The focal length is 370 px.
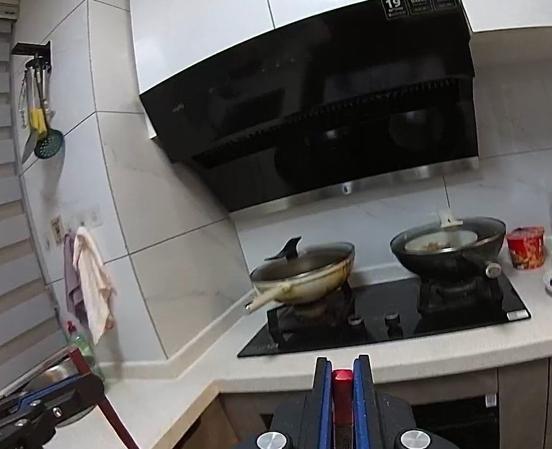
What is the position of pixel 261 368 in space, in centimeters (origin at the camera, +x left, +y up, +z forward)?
(4.4, -34.6, 84.7)

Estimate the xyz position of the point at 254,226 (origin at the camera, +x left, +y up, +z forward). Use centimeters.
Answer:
(8.4, -0.8, 140.4)

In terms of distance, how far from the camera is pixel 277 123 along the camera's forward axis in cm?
97.4

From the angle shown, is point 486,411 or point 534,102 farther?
point 534,102

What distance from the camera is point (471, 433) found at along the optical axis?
653mm

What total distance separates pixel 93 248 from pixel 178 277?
0.901 feet

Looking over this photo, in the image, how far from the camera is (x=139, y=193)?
0.988 meters

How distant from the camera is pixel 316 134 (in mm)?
1091

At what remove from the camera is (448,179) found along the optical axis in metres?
1.114

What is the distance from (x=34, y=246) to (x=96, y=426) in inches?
25.97

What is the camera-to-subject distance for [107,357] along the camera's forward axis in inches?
40.82

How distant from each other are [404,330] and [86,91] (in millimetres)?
1052

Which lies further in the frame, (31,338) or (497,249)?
(31,338)

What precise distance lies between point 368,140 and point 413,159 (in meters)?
0.152

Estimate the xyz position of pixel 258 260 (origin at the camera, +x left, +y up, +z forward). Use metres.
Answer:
(0.067, -0.136, 1.428)

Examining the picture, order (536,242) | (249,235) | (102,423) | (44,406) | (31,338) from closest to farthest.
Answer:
(44,406), (102,423), (536,242), (31,338), (249,235)

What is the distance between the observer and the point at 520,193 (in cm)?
102.3

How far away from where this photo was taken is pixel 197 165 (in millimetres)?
1206

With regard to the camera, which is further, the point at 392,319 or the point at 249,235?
the point at 249,235

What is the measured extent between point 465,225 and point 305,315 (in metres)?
0.521

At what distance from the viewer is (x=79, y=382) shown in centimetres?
17.6

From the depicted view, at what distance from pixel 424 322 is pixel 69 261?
98.4 cm

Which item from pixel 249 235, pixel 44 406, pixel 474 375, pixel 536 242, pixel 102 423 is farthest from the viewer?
pixel 249 235
